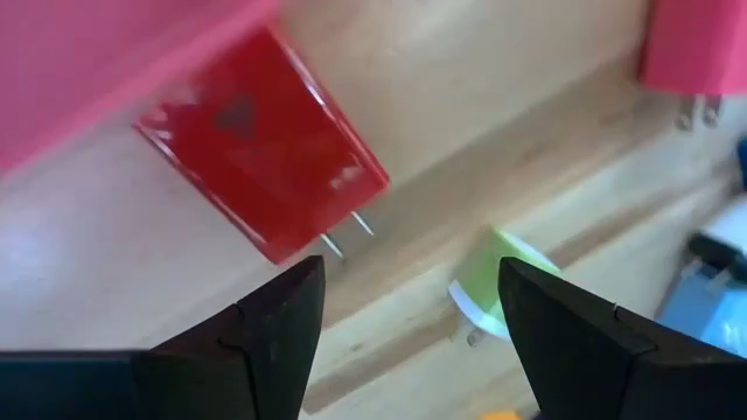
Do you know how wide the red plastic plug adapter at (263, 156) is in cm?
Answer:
5.4 cm
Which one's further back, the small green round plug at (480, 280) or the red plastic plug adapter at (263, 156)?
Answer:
the small green round plug
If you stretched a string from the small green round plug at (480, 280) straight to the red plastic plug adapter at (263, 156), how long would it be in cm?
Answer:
9.9 cm
